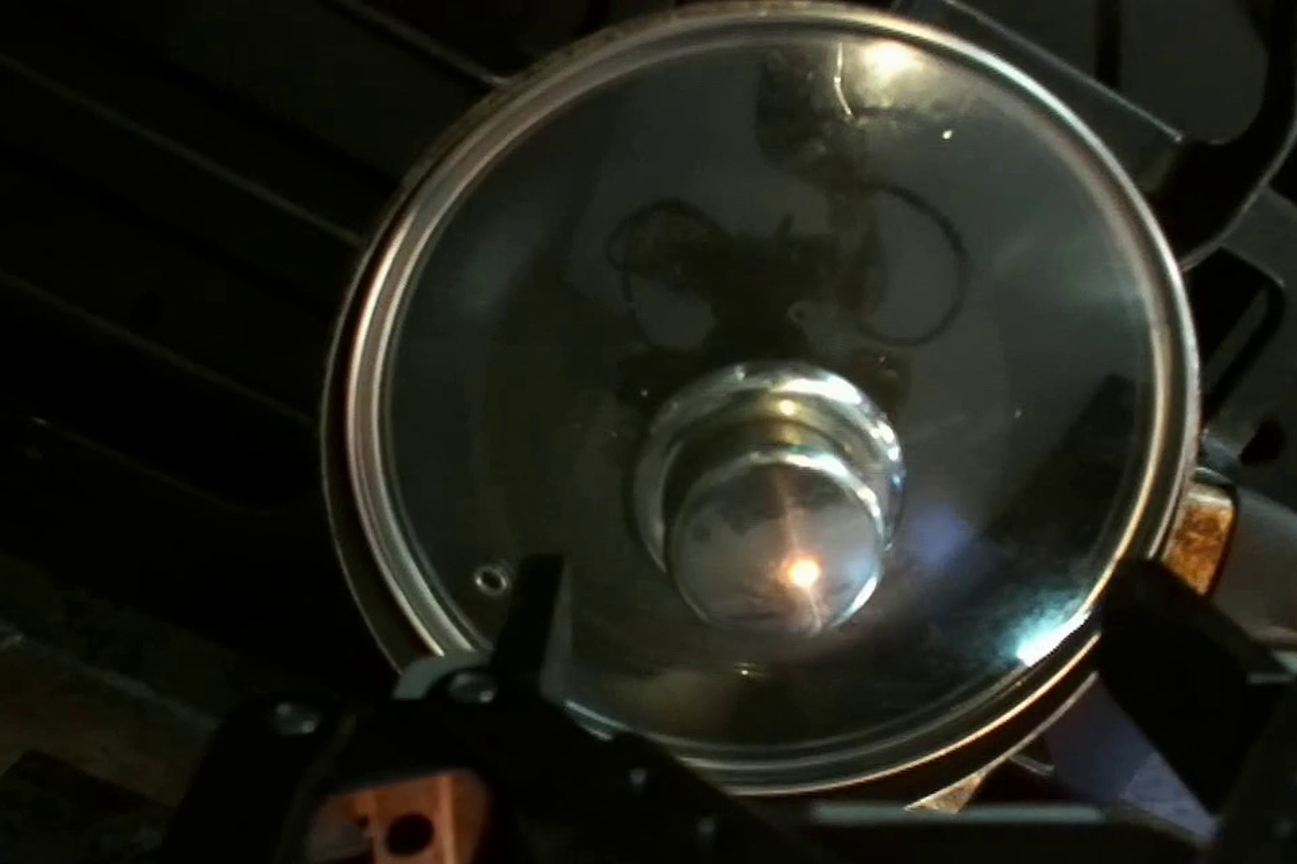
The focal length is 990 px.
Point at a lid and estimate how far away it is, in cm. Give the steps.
Position in the image: (772, 359)
Endpoints: (397, 209), (1147, 553)
Size in pixels = √((1147 − 397)² + (553 − 209)²) = 825 px
Physical size ≈ 17.5 cm
Distance from the camera = focal length × physical size ÷ size in pixels = 990 × 17.5 ÷ 825 = 21.0 cm
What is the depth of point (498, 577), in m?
0.23
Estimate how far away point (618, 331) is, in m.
0.22
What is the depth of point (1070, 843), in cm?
9.2
